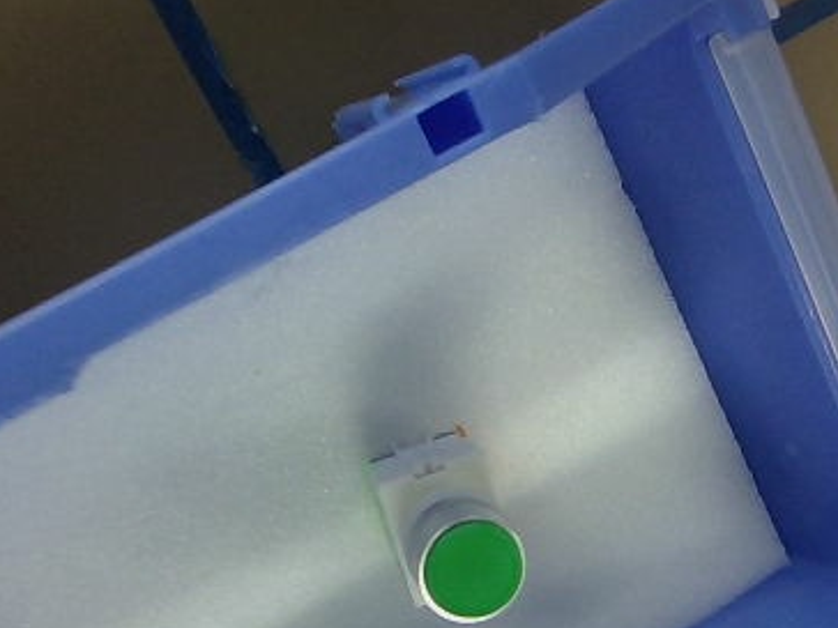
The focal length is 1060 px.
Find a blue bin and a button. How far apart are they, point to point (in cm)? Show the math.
Blue bin: at (744, 233), depth: about 28.5 cm
Button: at (468, 564), depth: about 30.3 cm
Offset in the image plane: about 11.8 cm
Depth offset = 30.3 - 28.5 = 1.8 cm
Straight-line distance = sqrt(offset in the image plane^2 + depth offset^2) = sqrt(11.8^2 + 1.8^2) = 11.9 cm
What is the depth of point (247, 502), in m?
0.327
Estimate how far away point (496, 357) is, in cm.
33.3
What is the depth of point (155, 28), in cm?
31.2
